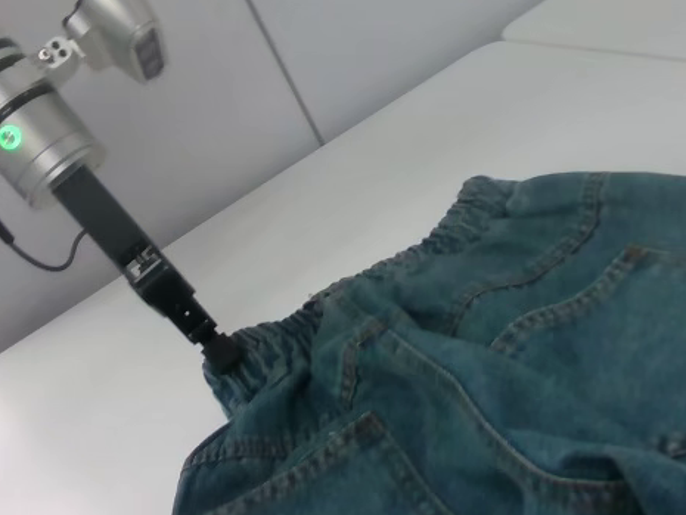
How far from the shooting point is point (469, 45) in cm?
89.1

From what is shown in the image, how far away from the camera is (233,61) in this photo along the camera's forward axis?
802mm

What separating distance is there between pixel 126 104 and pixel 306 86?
16.9cm

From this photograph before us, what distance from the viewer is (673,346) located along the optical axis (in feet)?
1.34

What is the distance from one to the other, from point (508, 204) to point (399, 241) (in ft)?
0.32

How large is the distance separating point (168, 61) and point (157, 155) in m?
0.09

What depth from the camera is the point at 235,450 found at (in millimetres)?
468

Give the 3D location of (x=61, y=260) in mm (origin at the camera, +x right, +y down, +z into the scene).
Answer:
(-258, 3, 811)

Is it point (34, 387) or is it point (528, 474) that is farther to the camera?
point (34, 387)

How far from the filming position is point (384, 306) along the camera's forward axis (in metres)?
0.51

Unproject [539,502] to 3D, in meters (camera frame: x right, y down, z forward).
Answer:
(0.073, 0.091, 0.335)

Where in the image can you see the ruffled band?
(266, 347)

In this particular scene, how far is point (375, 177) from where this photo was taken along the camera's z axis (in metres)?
0.74

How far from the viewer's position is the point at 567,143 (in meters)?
0.63

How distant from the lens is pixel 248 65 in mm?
809

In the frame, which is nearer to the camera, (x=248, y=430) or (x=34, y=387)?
(x=248, y=430)

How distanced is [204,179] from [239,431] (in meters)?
0.40

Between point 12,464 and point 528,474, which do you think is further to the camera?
point 12,464
